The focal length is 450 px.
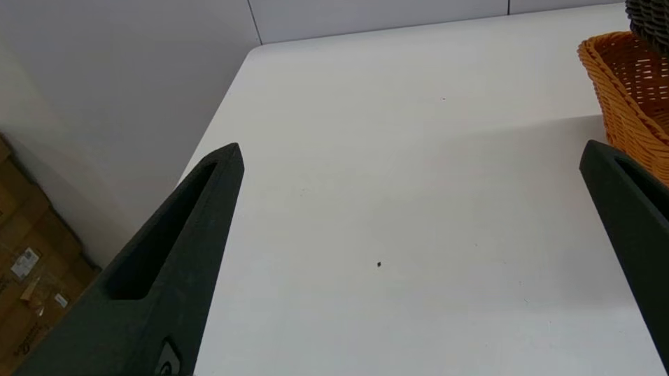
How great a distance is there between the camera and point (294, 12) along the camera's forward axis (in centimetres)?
70.5

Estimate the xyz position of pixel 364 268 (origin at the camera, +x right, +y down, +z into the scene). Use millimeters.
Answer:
(25, 65, 367)

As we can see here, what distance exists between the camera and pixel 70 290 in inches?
47.20

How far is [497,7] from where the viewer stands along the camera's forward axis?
662 mm

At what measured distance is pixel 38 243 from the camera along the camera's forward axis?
109.4 centimetres

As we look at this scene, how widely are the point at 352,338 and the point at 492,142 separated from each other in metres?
0.250

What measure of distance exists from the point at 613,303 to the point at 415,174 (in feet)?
0.675

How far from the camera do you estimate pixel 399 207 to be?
1.346ft

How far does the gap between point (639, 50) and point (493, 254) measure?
25.1 centimetres

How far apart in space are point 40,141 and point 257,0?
58.1 centimetres

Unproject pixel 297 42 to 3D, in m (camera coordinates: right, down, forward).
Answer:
(-0.056, -0.233, 0.727)

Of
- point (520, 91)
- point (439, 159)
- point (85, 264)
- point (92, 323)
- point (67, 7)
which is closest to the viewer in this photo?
point (92, 323)

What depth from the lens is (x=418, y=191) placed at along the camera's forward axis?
0.419 m

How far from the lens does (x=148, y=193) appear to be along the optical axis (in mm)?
1036

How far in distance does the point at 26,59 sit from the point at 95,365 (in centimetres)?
93.6

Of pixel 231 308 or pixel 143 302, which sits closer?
pixel 143 302

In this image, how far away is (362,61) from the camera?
2.089 feet

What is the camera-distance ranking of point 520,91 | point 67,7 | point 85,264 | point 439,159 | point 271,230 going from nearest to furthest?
point 271,230
point 439,159
point 520,91
point 67,7
point 85,264

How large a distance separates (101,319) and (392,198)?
14.03 inches

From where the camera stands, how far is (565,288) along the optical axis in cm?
31.5

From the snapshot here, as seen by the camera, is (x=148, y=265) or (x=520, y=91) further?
(x=520, y=91)

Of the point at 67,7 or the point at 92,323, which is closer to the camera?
the point at 92,323

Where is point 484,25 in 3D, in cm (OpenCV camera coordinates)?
(22.9, -24.8, 65.9)
